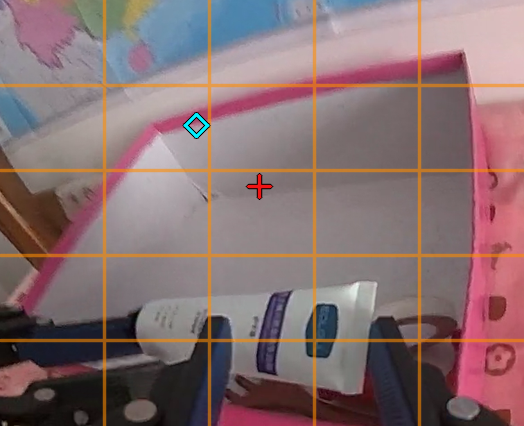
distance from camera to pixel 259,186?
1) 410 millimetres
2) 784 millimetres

1) 410 millimetres

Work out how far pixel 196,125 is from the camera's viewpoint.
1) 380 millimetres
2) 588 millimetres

1) 380 millimetres

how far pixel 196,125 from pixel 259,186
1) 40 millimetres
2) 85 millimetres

2) 85 millimetres

